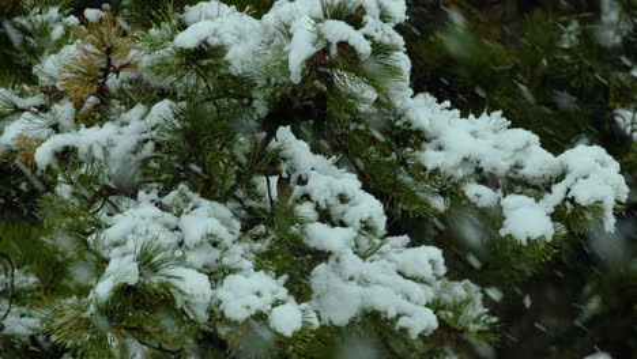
Q1. Which is closer: the surface at 385,129, the surface at 227,260?
A1. surface at 227,260

Q2. How far is the surface at 364,45 to the clump of snow at 515,162? In metres, please.
A2. 0.39

Q3. Tell me the distance from the viewpoint to the clump of snow at 515,162. In metres, please.
A3. 1.74

Q4. What is the depth value of the surface at 289,180? In metres, please.
A4. 1.79

Q5. How far is the surface at 364,45 from me, looking through this camera? In metres, please.
A5. 1.52

